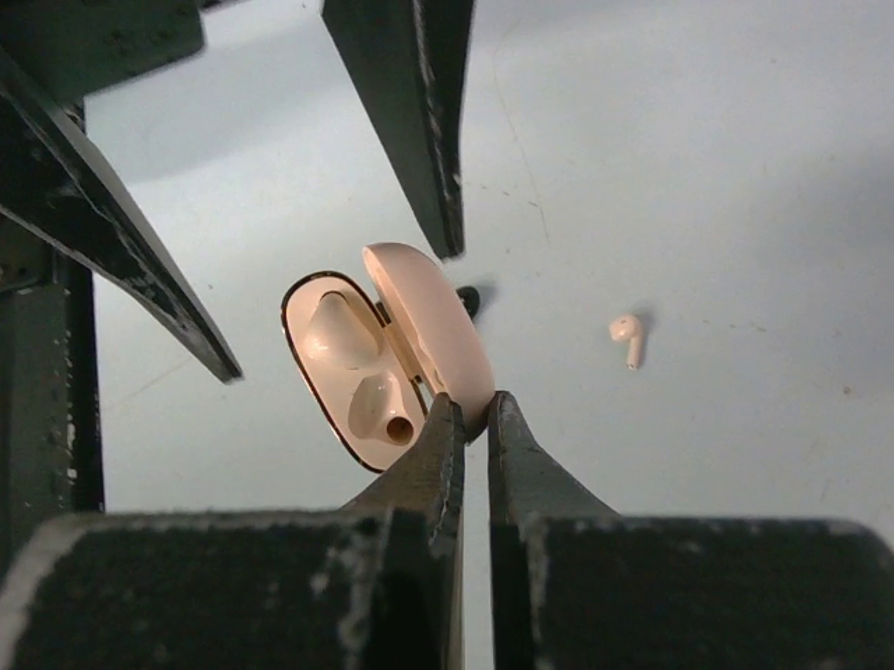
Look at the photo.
[request] From the camera's point of view, which way should the gripper move to get away from the earbud at 626,328, left or right?
[reply] left
[request] A puck slides from the earbud at 626,328 horizontally toward the right border of the image. Will it go over the image's central vertical line?
[reply] no
